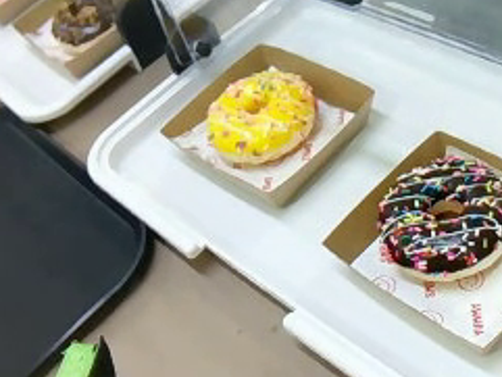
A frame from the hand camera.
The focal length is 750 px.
Question: Turn the image upside down: which of the dark sprinkled donut located at (444, 217) or the yellow donut located at (261, 117) would now appear lower?
Answer: the yellow donut

Question: If the image is turned a quarter turn counterclockwise, does the yellow donut located at (261, 117) end up lower or higher than the dark sprinkled donut located at (444, 217)?
Answer: lower

